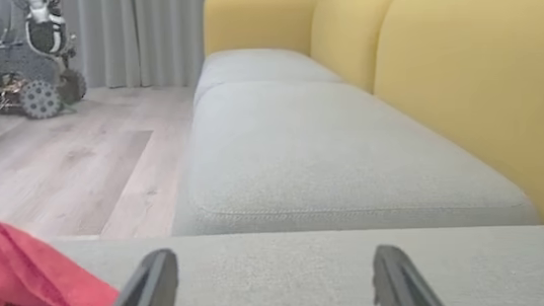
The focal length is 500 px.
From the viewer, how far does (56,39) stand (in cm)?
282.8

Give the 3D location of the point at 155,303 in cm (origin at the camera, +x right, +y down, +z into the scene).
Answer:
(-2.2, 2.8, 9.0)

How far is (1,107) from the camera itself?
277.3cm

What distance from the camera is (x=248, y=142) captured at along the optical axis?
93.4cm

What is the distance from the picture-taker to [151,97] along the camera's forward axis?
11.025ft

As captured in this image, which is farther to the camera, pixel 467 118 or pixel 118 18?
pixel 118 18

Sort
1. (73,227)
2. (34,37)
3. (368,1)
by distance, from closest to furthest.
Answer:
(73,227) < (368,1) < (34,37)

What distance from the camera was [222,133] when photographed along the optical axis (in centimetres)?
104.5

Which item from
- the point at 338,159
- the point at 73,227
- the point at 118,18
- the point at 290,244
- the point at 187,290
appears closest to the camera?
the point at 187,290

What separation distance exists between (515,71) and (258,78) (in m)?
1.000

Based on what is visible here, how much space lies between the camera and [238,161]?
83.8cm

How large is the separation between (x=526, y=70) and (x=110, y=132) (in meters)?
1.978

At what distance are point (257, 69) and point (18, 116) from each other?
152.9 cm

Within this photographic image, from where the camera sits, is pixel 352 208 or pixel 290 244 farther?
pixel 352 208

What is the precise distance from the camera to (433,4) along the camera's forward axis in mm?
1333

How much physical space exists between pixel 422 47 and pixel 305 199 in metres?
0.788

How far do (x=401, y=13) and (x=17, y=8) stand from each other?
240.1cm

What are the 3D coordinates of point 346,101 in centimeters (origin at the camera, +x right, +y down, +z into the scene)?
(20.3, -13.5, 137.4)

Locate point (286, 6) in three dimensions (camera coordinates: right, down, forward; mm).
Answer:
(79, -802, 2879)

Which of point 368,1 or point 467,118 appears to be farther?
point 368,1

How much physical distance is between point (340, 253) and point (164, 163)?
1.575m

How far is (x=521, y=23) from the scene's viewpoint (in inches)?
36.38

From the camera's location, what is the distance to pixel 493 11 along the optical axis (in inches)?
40.39
